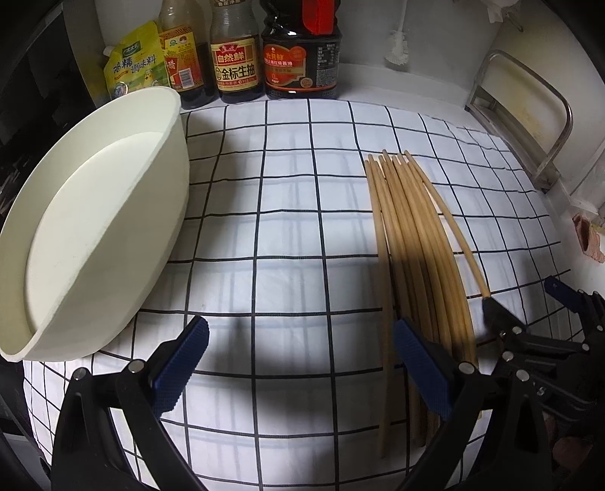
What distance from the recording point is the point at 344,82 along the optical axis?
0.979ft

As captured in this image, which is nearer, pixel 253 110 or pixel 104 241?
pixel 104 241

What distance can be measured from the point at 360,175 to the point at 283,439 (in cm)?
21.1

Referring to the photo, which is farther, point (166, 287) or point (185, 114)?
point (185, 114)

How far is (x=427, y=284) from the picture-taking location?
0.15 m

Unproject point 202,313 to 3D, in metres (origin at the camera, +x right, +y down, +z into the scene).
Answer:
(-0.065, 0.039, 0.138)

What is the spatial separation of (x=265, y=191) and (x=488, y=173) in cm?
26.6

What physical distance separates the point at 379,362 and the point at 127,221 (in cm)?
15.9

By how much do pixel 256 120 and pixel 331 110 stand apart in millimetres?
83

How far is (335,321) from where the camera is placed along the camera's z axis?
0.14 meters

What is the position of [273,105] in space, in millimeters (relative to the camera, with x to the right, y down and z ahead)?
(-31, -165, 217)

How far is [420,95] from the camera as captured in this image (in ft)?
1.00

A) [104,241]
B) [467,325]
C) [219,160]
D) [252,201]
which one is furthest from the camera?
[219,160]

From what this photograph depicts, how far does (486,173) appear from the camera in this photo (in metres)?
0.20

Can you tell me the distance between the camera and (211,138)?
21.7 cm

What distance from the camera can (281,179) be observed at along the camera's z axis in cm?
19.1

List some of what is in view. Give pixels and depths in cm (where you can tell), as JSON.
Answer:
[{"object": "yellow seasoning pouch", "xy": [132, 64]}, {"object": "white oval bowl", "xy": [94, 234]}, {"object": "black grid", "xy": [283, 234], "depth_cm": 16.6}]

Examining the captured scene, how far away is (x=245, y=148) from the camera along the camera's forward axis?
0.692ft
